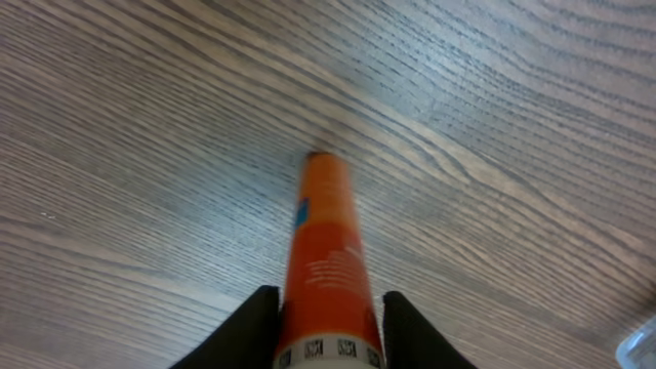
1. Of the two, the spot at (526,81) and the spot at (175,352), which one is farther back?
The spot at (175,352).
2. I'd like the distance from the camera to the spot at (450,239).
Approx. 20.8 centimetres.
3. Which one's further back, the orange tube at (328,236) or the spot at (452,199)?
The spot at (452,199).
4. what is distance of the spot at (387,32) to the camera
Approx. 15.9 centimetres.
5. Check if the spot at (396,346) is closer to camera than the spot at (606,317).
Yep.
